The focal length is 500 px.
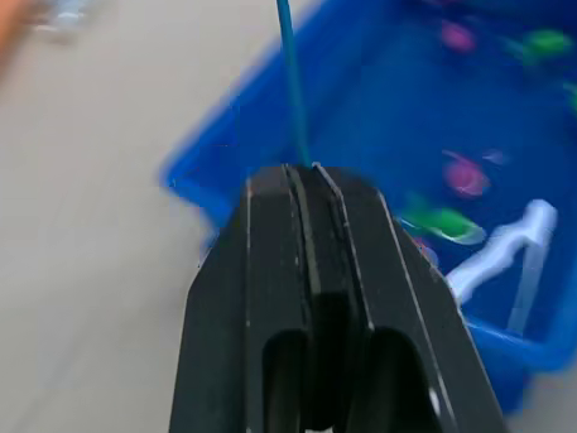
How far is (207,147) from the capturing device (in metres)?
0.271

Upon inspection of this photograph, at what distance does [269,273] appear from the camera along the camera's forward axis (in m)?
0.062

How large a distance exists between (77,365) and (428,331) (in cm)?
25.8

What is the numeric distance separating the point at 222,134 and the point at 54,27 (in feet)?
1.066

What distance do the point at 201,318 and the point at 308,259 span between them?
0.015 m

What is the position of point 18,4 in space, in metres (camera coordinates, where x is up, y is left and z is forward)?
(0.211, 0.269, 0.485)

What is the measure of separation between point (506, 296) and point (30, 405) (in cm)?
24.7

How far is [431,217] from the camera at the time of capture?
0.258 meters

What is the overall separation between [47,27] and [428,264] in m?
0.535

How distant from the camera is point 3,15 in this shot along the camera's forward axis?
0.475 meters

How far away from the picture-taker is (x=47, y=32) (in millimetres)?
494

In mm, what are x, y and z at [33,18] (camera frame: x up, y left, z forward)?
(201, 260, 496)

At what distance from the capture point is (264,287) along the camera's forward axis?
61mm

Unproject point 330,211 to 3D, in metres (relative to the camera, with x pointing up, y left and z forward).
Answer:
(0.001, -0.006, 0.071)

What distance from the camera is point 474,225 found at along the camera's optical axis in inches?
9.89

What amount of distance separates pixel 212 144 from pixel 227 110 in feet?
0.067

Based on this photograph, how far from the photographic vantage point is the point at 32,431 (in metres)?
0.253

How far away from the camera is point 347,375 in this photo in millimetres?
63
